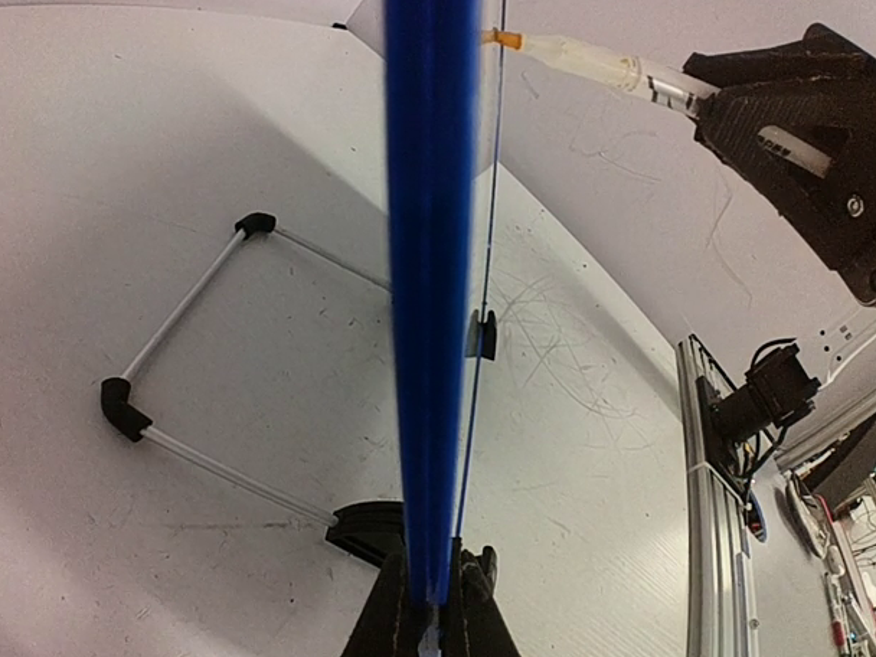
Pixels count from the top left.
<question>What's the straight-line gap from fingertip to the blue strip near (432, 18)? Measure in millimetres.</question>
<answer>I'd put it at 97 millimetres.</answer>
